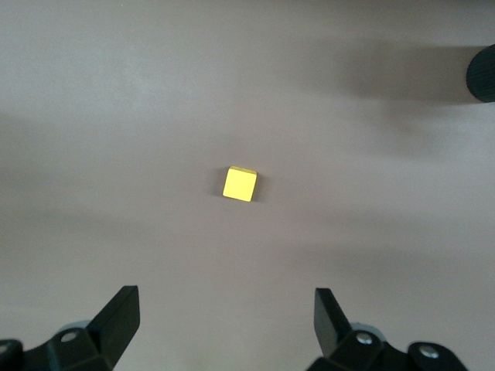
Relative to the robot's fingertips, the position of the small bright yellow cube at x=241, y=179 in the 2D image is higher.
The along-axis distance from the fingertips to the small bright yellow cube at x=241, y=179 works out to 36.1 cm.
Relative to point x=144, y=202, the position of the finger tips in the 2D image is lower.
